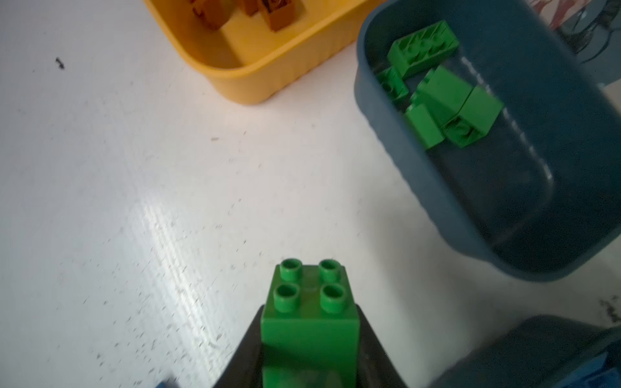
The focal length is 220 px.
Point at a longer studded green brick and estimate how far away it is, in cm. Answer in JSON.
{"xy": [309, 318], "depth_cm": 7.0}
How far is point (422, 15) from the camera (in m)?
0.220
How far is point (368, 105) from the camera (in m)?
0.207
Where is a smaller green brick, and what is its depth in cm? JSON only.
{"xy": [421, 50], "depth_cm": 22.9}
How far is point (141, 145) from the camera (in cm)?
22.9
